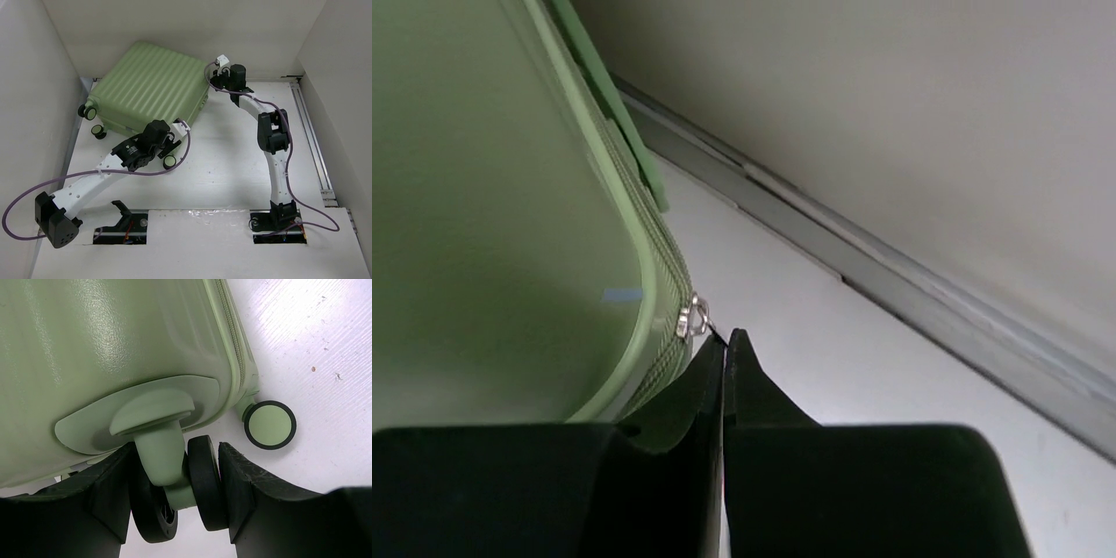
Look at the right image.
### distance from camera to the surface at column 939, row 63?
18.1 centimetres or so.

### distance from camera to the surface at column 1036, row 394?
25.3 centimetres or so.

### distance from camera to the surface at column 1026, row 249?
22.5 centimetres or so.

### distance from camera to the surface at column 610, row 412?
11.0 centimetres or so.

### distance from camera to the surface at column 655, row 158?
31.1 centimetres or so.

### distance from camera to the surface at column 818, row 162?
27.7 centimetres or so.

